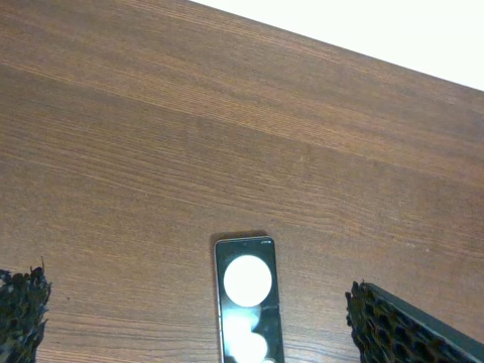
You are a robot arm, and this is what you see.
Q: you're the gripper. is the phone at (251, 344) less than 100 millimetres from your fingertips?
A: no
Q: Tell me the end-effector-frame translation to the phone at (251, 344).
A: 53 millimetres to the right, 249 millimetres down, 175 millimetres forward
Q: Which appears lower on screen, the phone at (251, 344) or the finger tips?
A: the phone at (251, 344)
